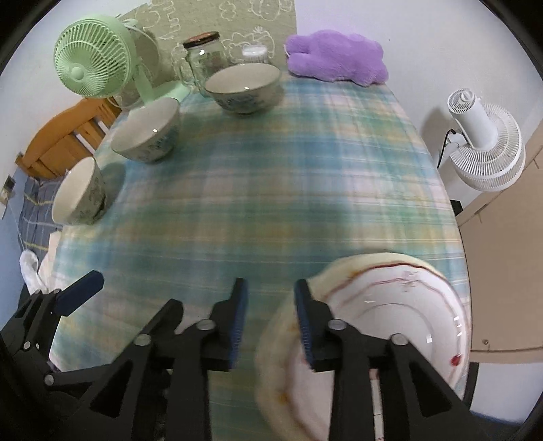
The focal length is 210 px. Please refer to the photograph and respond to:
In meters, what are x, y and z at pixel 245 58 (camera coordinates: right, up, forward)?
(-0.051, 0.367, 0.325)

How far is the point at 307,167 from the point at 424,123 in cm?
59.6

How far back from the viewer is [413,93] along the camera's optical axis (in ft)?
1.309

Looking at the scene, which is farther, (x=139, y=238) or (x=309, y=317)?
(x=139, y=238)

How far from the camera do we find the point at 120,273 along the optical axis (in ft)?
0.755

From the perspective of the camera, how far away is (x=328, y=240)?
223 millimetres

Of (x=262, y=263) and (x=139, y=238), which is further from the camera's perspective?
(x=139, y=238)

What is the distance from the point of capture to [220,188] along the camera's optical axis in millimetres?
263

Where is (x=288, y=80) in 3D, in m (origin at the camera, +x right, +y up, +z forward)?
(0.041, 0.328, 0.363)

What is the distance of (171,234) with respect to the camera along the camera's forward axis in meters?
0.244

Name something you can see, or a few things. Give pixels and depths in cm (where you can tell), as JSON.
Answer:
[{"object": "white floor fan", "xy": [485, 135]}, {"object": "purple plush", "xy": [335, 59], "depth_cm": 30.1}, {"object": "green desk fan", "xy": [93, 59]}, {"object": "glass jar", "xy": [204, 58]}]

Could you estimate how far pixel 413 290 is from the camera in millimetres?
151

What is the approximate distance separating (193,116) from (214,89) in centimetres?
8.1

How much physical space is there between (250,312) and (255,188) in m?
0.149

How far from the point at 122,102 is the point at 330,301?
76.1 centimetres

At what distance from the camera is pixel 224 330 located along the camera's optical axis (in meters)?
0.079

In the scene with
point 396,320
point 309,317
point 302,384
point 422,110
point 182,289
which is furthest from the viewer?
point 422,110

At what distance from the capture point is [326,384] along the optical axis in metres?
0.140
